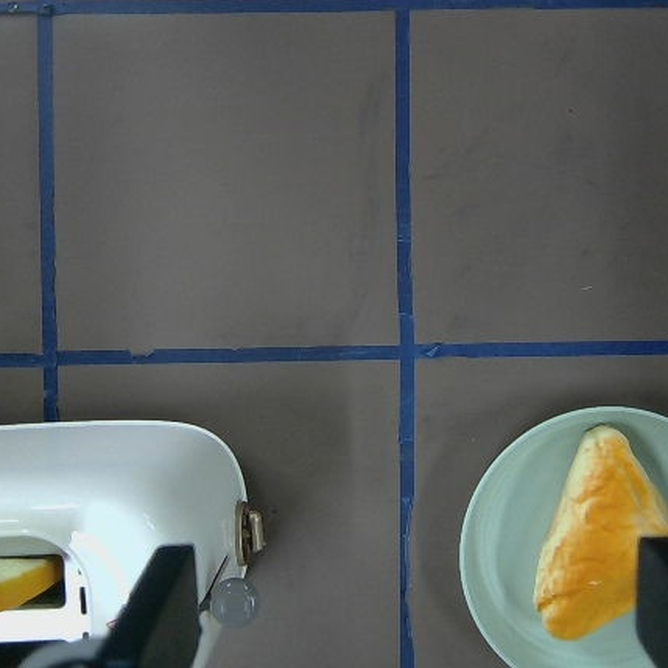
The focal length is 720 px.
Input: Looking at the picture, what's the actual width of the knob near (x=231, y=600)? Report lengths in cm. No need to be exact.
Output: 2 centimetres
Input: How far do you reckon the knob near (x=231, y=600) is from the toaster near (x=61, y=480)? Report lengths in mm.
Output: 104 millimetres
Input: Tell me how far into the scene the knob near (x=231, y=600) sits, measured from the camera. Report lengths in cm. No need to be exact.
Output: 36 centimetres
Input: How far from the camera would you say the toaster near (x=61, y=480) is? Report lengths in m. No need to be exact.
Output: 0.36 metres
